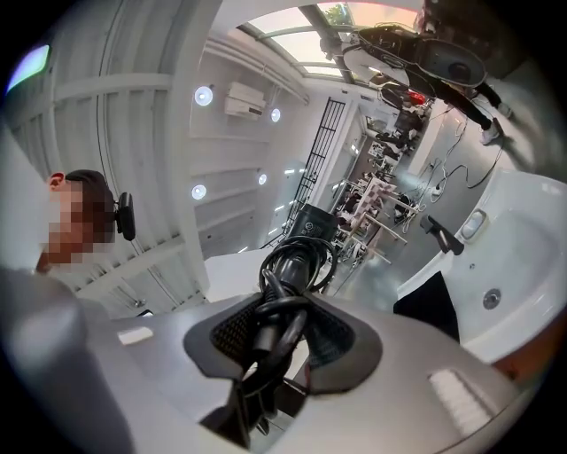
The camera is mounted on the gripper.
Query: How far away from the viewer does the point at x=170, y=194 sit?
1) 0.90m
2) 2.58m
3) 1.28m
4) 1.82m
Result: 3) 1.28m
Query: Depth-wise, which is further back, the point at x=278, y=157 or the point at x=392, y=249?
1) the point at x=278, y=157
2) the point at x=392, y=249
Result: 1) the point at x=278, y=157
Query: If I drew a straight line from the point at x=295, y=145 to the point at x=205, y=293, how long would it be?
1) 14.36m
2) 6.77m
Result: 2) 6.77m
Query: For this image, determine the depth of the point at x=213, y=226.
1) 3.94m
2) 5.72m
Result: 2) 5.72m
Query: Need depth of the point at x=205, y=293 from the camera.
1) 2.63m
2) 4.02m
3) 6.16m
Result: 1) 2.63m
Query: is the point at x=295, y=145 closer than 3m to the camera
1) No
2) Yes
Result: 1) No
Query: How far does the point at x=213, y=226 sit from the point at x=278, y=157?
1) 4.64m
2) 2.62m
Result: 1) 4.64m
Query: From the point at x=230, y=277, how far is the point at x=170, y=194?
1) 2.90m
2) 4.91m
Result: 1) 2.90m
